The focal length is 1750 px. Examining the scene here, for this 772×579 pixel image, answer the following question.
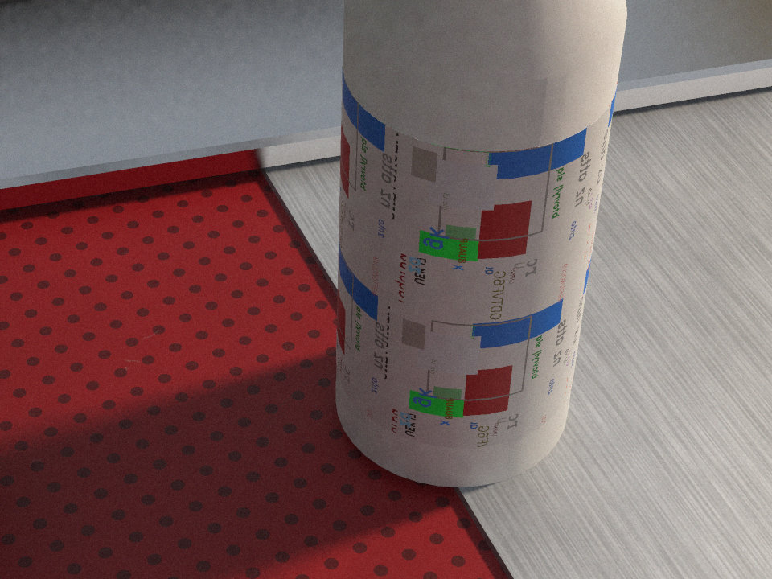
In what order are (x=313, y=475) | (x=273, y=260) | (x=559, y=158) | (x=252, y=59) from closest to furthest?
(x=559, y=158) → (x=313, y=475) → (x=273, y=260) → (x=252, y=59)

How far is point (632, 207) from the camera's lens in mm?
541

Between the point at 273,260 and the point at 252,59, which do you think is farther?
the point at 252,59

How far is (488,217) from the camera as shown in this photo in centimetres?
39.2

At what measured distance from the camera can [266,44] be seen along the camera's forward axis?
1.898ft

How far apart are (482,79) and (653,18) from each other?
24.6cm

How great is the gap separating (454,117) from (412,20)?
0.02 metres

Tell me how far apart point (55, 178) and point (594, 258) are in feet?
0.54

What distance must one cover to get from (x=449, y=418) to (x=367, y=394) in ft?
0.08

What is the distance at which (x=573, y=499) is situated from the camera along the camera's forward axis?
451 mm

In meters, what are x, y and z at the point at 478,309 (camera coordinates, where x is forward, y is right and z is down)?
(0.411, 0.022, 0.005)

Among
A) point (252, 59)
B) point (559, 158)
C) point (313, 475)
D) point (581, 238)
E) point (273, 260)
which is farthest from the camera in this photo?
point (252, 59)

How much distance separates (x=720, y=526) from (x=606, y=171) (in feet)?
0.48

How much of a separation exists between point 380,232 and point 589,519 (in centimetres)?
9.8

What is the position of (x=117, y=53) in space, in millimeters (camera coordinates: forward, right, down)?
(572, -88, -77)

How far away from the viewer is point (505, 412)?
43.7cm

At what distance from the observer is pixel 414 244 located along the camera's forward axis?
40.2 cm

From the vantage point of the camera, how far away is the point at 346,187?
0.41 meters

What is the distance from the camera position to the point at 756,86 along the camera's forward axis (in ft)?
1.92

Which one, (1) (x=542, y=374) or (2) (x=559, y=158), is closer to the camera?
(2) (x=559, y=158)

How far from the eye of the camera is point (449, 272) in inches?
15.90

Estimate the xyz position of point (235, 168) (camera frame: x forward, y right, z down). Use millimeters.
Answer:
(543, -47, -38)
